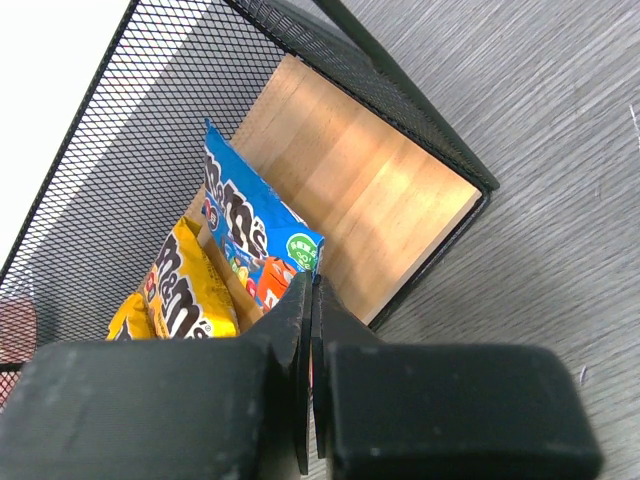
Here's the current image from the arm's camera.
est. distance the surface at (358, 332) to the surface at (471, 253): 89mm
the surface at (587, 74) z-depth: 145mm
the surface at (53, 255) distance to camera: 448mm
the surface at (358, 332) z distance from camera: 89mm
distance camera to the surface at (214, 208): 198mm
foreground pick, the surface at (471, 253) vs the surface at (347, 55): The surface at (347, 55)
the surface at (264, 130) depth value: 231mm
